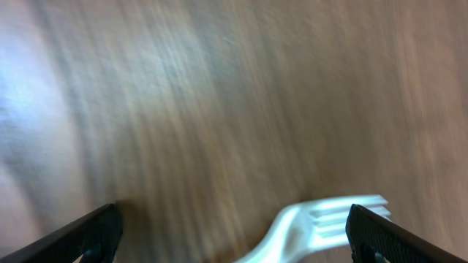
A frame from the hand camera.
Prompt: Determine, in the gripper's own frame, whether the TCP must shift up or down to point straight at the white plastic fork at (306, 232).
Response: down

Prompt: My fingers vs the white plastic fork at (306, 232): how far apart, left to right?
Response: right: 3.7 cm

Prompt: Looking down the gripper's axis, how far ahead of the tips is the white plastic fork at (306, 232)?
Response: approximately 1.3 cm

